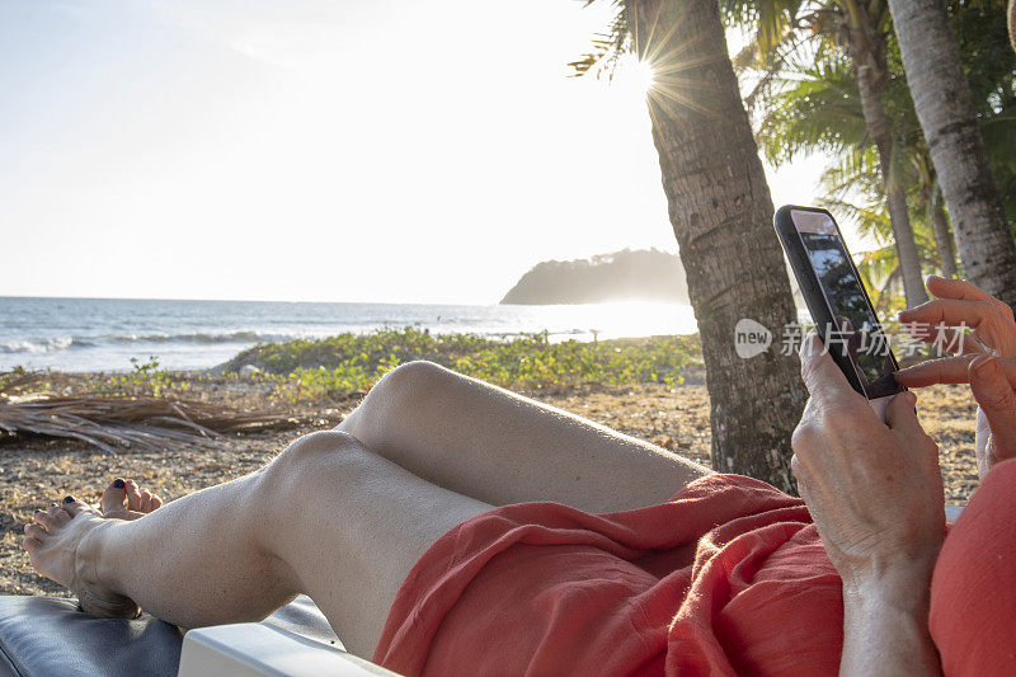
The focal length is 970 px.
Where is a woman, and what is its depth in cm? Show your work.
Location: (596, 536)
Edges: (32, 551), (1015, 506)
Size in pixels = sqrt((1015 - 32)**2 + (551 - 506)**2) = 984 px
Physical size ~ 115.0 cm
Distance from the camera = focal length * physical size / size in pixels = 970 * 115.0 / 984 = 113.4 cm
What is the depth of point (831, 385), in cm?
95.7
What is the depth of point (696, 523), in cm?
125.0
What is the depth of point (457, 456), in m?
1.45
